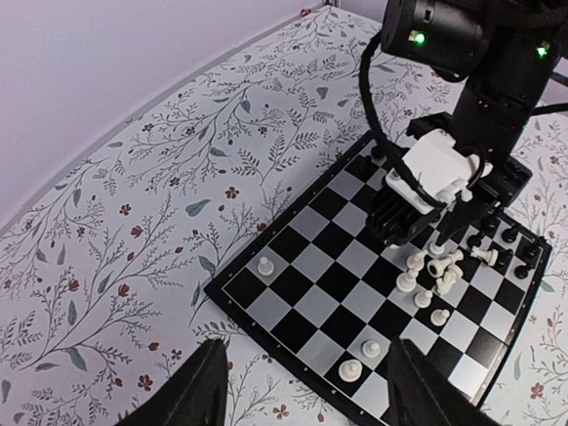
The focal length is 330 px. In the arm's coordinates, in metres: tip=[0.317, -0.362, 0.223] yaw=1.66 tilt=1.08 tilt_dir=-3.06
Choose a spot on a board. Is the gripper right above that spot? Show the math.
Board: pixel (330, 298)
Going straight down, the gripper lands at: (307, 383)
Gap right in the image ≈ 0.021 m
Gap up in the image ≈ 0.080 m
Image right, in the arm's axes = (cos(yaw), sin(yaw)) = (cos(1.66), sin(1.66)) = (-0.089, 0.996)
Image up, in the arm's axes = (-sin(yaw), cos(yaw)) = (-0.996, -0.089)
Move = gap right × image right + gap up × image up = 0.021 × (-0.089, 0.996) + 0.080 × (-0.996, -0.089) = (-0.082, 0.014) m
Target = tip + move = (0.317, -0.362) + (-0.082, 0.014) = (0.235, -0.348) m
Length of the move = √((-0.082)² + 0.014²) = 0.083 m
Lined up (within 0.02 m)? 0.083 ≥ 0.02, so no
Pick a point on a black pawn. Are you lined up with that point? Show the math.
Black pawn: pixel (509, 234)
Going straight down, the gripper lands at: (307, 383)
Gap right in the image ≈ 0.227 m
Gap up in the image ≈ 0.134 m
Image right, in the arm's axes = (cos(yaw), sin(yaw)) = (cos(1.66), sin(1.66)) = (-0.089, 0.996)
Image up, in the arm's axes = (-sin(yaw), cos(yaw)) = (-0.996, -0.089)
Move = gap right × image right + gap up × image up = 0.227 × (-0.089, 0.996) + 0.134 × (-0.996, -0.089) = (-0.154, 0.214) m
Target = tip + move = (0.317, -0.362) + (-0.154, 0.214) = (0.163, -0.148) m
Length of the move = √((-0.154)² + 0.214²) = 0.264 m
Lined up (within 0.02 m)? 0.264 ≥ 0.02, so no
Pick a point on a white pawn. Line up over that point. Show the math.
White pawn: pixel (440, 316)
Going straight down, the gripper lands at: (307, 383)
Gap right in the image ≈ 0.124 m
Gap up in the image ≈ 0.054 m
Image right, in the arm's axes = (cos(yaw), sin(yaw)) = (cos(1.66), sin(1.66)) = (-0.089, 0.996)
Image up, in the arm's axes = (-sin(yaw), cos(yaw)) = (-0.996, -0.089)
Move = gap right × image right + gap up × image up = 0.124 × (-0.089, 0.996) + 0.054 × (-0.996, -0.089) = (-0.065, 0.119) m
Target = tip + move = (0.317, -0.362) + (-0.065, 0.119) = (0.252, -0.243) m
Length of the move = √((-0.065)² + 0.119²) = 0.136 m
Lined up to begin with (within 0.02 m)? 0.136 ≥ 0.02, so no
